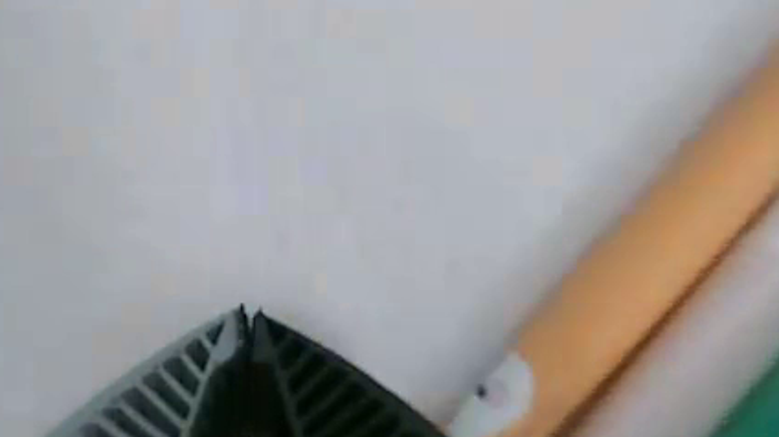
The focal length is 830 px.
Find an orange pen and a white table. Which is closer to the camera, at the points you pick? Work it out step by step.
Orange pen: pixel (700, 213), depth ≈ 12.1 cm
White table: pixel (76, 21), depth ≈ 15.0 cm
Depths: 12.1 < 15.0
Answer: orange pen
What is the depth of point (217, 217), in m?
0.14
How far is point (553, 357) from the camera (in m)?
0.12
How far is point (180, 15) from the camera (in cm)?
14.6
